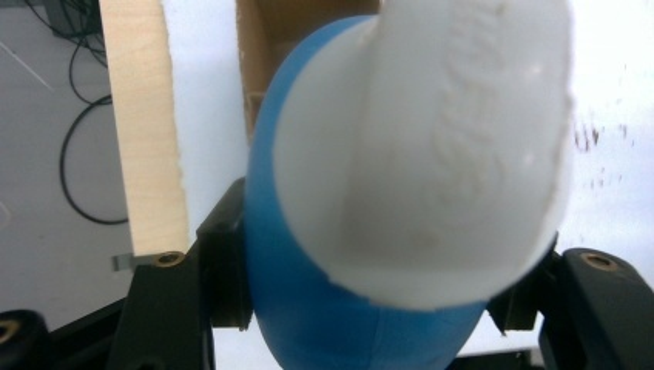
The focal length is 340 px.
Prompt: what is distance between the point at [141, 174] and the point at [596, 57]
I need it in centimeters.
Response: 55.9 cm

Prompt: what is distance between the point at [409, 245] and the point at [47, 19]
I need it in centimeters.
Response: 156.7 cm

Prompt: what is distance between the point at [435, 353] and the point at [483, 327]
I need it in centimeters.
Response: 37.6 cm

